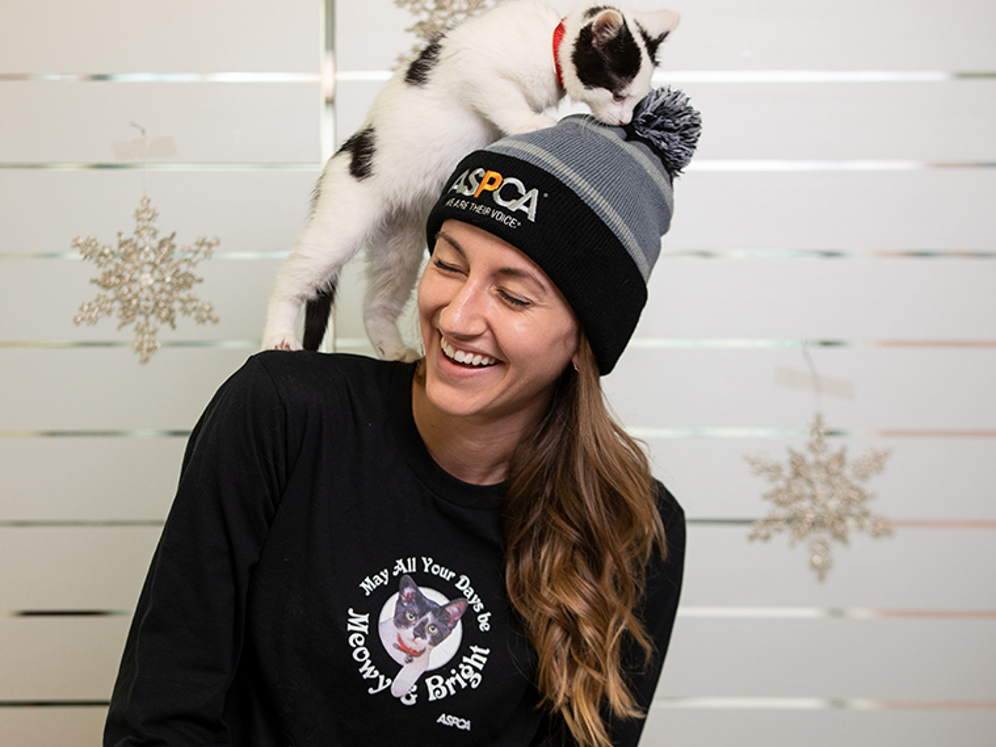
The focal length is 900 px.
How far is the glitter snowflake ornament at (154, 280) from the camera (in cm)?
178.0
